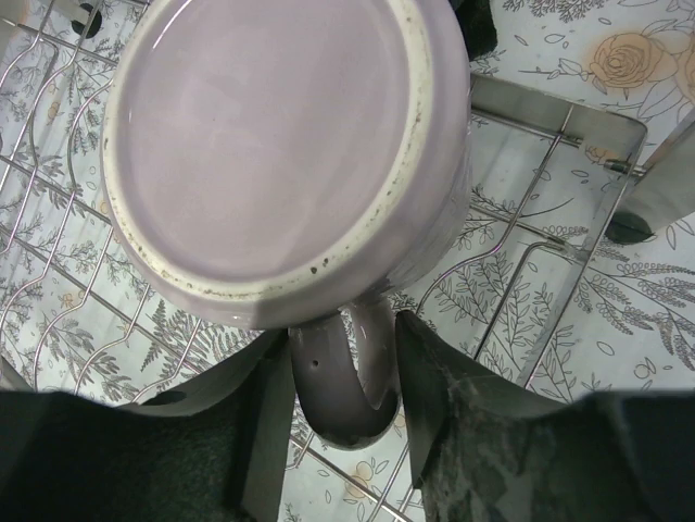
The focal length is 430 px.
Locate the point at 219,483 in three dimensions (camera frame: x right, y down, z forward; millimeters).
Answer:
(-19, 32, 62)

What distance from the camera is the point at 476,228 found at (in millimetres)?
212

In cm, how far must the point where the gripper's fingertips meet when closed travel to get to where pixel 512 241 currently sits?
10.2

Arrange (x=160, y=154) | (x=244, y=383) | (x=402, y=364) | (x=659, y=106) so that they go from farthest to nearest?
(x=659, y=106), (x=402, y=364), (x=160, y=154), (x=244, y=383)

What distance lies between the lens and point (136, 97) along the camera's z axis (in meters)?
0.109

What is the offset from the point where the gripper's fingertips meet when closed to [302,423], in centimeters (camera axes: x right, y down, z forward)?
(-2.7, 6.9, 8.7)

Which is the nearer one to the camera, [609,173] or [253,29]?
[253,29]

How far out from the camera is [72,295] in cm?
30.6

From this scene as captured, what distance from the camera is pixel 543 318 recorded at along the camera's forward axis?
19.8 centimetres

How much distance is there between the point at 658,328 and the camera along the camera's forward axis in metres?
0.182

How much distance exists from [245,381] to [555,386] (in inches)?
6.37

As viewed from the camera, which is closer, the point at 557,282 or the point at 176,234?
the point at 176,234

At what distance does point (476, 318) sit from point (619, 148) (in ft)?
0.334

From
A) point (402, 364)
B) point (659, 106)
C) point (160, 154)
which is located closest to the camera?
point (160, 154)

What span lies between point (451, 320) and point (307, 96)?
14.7 centimetres

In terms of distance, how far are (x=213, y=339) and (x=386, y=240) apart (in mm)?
201

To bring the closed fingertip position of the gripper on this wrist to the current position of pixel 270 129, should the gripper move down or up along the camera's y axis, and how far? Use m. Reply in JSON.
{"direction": "up", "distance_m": 0.050}

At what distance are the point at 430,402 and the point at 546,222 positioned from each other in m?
0.147

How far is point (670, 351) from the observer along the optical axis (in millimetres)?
180

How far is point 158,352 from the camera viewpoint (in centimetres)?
27.5

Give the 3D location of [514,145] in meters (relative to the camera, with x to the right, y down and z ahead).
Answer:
(0.080, -0.060, 0.209)

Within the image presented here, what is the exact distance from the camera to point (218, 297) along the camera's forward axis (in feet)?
0.314

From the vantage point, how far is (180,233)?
0.102m

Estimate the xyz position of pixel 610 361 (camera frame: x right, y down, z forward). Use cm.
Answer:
(11.6, 4.3, 18.8)

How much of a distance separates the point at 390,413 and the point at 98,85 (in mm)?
326

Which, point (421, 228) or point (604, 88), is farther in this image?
point (604, 88)

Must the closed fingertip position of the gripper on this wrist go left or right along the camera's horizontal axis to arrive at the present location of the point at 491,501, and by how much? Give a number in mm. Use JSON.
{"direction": "right", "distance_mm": 20}
